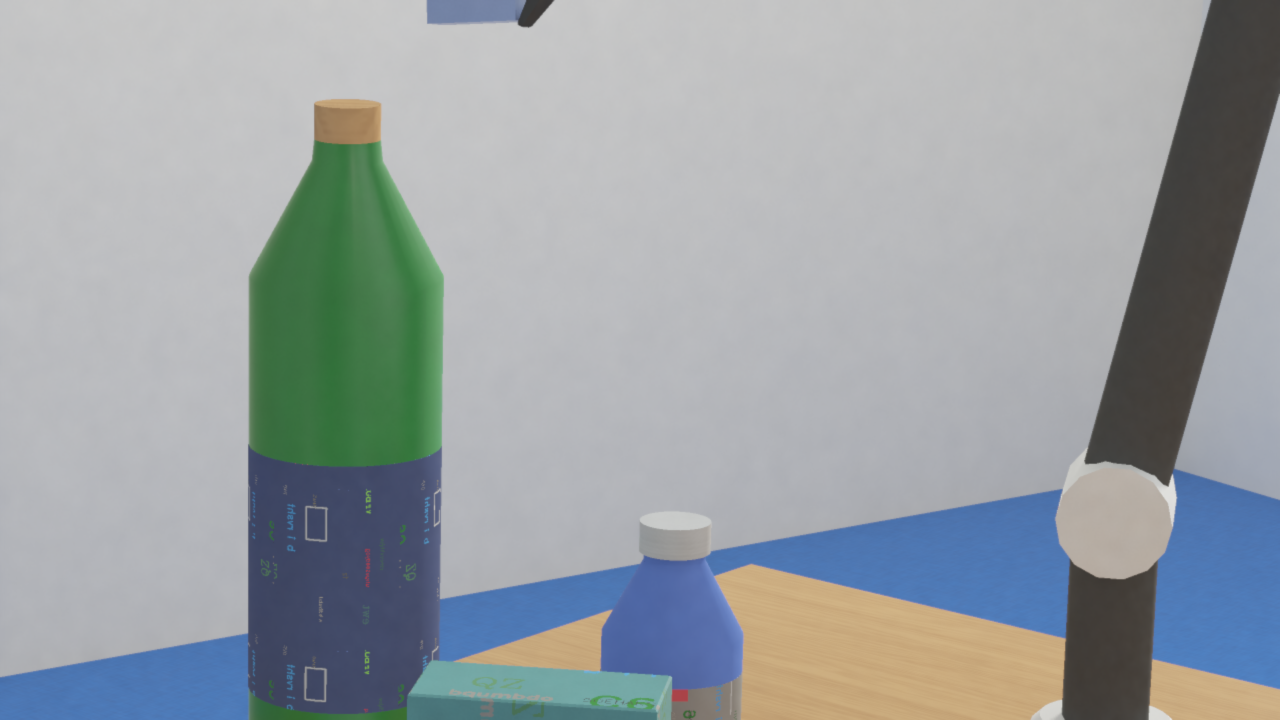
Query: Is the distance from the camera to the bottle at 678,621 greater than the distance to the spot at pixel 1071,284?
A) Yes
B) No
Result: B)
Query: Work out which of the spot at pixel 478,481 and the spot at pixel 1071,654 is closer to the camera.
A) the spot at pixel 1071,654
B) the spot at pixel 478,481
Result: A)
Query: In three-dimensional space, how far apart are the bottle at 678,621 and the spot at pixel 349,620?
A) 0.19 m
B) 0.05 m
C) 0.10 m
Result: A)
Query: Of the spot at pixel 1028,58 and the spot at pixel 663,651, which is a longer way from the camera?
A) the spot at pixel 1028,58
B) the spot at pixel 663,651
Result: A)
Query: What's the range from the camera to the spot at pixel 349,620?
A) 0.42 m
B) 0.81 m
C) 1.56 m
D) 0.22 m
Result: C)
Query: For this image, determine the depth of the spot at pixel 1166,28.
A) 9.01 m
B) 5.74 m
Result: B)
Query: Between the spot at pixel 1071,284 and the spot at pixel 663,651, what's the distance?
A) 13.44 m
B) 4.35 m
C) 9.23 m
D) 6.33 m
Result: B)
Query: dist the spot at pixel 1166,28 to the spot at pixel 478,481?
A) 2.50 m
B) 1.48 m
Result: B)
